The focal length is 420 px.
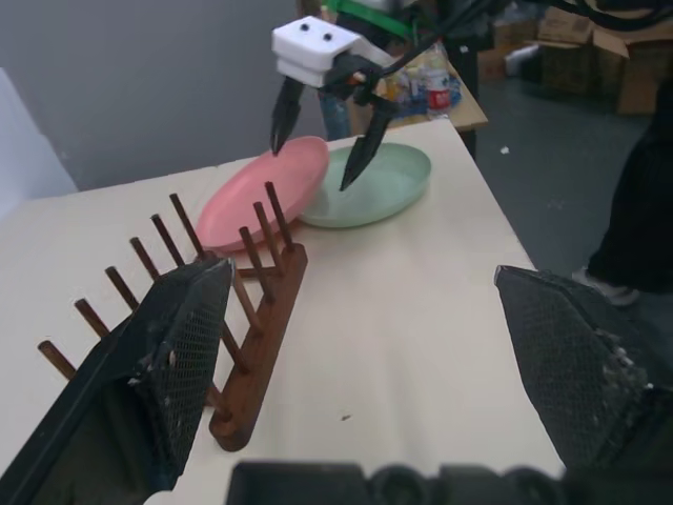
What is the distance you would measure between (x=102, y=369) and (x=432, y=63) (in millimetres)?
1137

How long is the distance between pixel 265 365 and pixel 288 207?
0.174 m

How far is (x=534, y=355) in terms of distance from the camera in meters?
0.085

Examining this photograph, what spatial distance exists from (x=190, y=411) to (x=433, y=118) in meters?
1.064

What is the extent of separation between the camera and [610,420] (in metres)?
0.064

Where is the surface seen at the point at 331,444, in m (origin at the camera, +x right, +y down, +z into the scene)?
(-0.002, 0.120, 0.260)

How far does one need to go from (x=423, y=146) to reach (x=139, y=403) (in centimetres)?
54.5

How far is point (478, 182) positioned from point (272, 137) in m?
0.237

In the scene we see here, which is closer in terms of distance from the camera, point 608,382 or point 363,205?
point 608,382

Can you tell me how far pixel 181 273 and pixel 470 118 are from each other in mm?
1038

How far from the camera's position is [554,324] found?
78 millimetres

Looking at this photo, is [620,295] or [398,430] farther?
[620,295]

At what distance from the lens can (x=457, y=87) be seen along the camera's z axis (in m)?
1.084

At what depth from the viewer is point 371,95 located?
0.319 meters

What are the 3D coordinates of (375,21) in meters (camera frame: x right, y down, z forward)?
(0.029, -0.167, 0.294)

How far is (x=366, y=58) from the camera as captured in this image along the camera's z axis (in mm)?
283

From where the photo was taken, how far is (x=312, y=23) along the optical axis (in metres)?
0.276

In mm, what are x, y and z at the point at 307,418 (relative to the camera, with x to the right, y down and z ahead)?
(-19, 111, 279)

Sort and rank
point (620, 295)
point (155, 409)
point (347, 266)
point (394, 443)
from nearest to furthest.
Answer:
point (155, 409) < point (394, 443) < point (347, 266) < point (620, 295)

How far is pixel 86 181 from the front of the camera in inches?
31.23

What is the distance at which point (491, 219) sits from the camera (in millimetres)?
407

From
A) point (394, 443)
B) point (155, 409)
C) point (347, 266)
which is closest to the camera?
point (155, 409)
